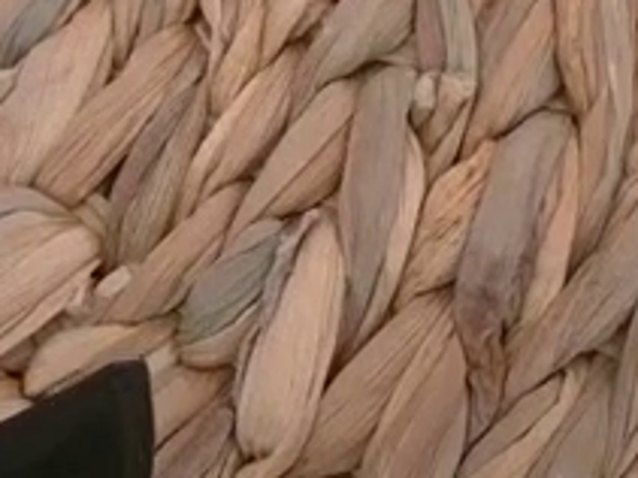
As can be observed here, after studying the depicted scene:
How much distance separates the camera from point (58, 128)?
6.00 inches

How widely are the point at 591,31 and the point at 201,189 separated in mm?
66

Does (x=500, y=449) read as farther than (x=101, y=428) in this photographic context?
Yes

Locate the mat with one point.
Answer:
(491, 164)

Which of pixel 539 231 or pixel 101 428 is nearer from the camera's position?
pixel 101 428

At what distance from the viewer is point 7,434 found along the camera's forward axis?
0.086m

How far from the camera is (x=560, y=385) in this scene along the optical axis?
137 millimetres

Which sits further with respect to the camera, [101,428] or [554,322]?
[554,322]

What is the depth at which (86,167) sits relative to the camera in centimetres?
15.1

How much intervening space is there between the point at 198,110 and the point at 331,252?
3.1cm

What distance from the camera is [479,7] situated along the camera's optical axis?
0.154 m

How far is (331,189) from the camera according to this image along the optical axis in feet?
0.482

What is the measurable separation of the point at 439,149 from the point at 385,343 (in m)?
0.031

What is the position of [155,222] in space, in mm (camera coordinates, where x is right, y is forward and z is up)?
(-24, 148, 3)

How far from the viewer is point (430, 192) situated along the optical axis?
5.73 inches

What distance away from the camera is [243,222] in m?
0.147

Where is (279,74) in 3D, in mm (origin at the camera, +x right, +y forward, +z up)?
(-6, 153, 26)

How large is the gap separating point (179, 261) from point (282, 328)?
0.018 meters
